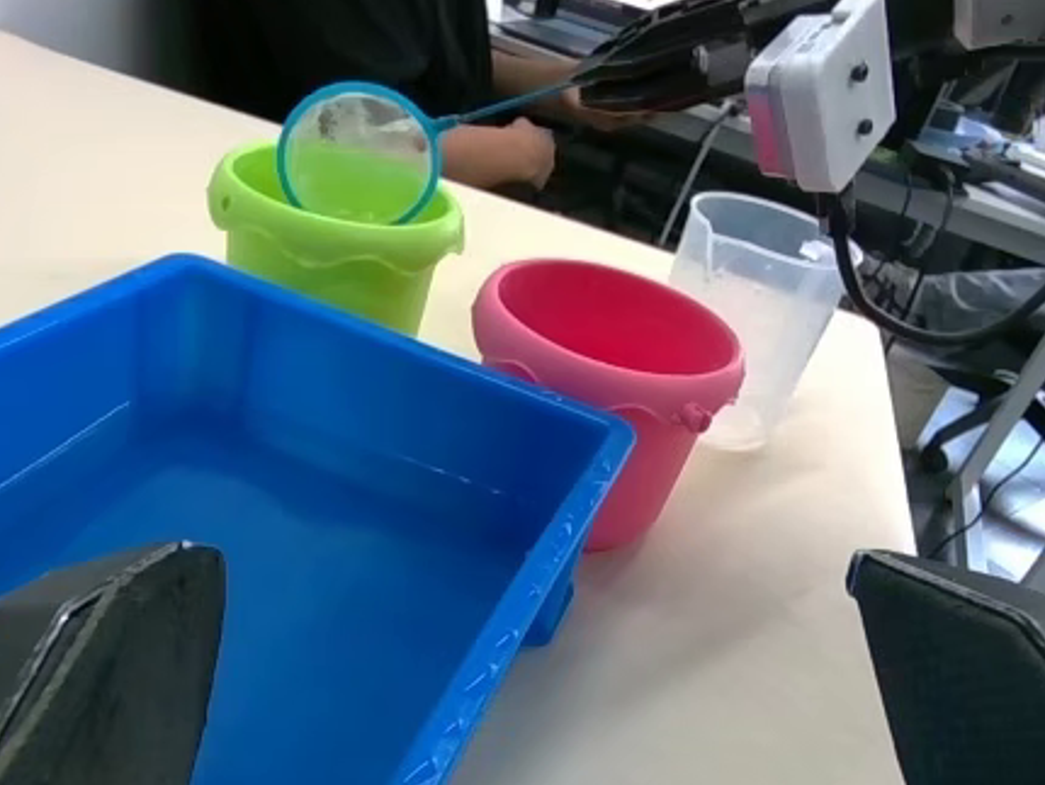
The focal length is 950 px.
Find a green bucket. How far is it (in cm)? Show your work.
Pixel: (373, 268)
Edges: (212, 177), (434, 264)
Apparent span = √((434 − 212)² + (264 − 177)²) = 238 px
True span ≈ 9.4 cm
Depth = focal length × true span / apparent span = 950 × 9.4 / 238 = 37.5 cm
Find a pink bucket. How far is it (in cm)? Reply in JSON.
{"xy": [599, 334], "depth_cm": 39.6}
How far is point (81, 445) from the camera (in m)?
0.313
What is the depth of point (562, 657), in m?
0.320
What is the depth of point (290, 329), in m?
0.335
